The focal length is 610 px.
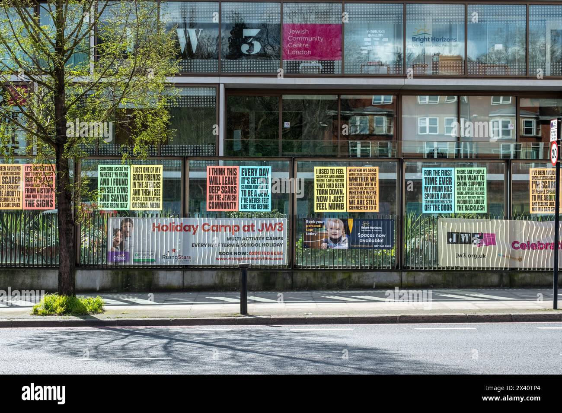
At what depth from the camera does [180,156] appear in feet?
49.2

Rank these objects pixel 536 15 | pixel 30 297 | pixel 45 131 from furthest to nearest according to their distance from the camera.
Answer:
pixel 536 15, pixel 30 297, pixel 45 131

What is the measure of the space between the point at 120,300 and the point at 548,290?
1005cm

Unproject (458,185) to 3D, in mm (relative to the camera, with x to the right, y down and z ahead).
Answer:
(4449, -535, 15148)

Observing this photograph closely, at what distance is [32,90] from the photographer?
39.6 feet

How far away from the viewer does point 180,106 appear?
17.8m

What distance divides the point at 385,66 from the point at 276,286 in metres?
7.66

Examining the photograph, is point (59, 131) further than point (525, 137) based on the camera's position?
No

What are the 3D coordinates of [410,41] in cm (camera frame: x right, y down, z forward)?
(385, -493, 1805)

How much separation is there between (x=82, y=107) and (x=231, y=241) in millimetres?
4693

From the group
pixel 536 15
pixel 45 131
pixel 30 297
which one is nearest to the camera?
pixel 45 131

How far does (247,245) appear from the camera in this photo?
14.9 m

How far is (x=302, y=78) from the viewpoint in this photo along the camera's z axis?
17938mm

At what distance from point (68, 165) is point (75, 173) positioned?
2406 mm

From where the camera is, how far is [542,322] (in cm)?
1106

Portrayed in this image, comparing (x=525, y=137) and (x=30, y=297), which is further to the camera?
(x=525, y=137)

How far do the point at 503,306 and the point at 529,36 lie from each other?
32.1 ft

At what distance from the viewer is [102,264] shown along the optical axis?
14.8 m

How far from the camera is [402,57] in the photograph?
59.3 ft

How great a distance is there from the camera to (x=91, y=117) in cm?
1174

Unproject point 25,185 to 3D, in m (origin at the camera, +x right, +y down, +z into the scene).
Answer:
(-6.37, -0.52, 15.09)

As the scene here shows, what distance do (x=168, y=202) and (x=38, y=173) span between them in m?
3.40

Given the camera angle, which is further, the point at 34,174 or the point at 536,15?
the point at 536,15
